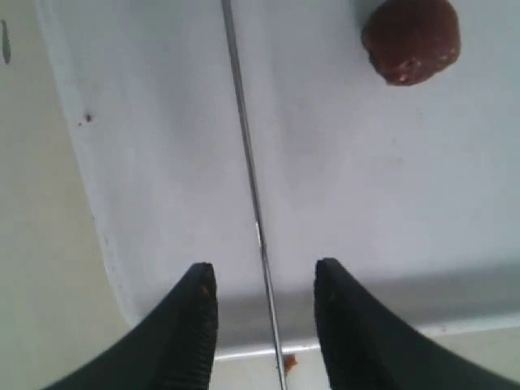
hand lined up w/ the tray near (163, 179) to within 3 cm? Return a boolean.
False
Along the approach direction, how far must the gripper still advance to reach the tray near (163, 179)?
1.2 in
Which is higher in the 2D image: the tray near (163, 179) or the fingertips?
The tray near (163, 179)
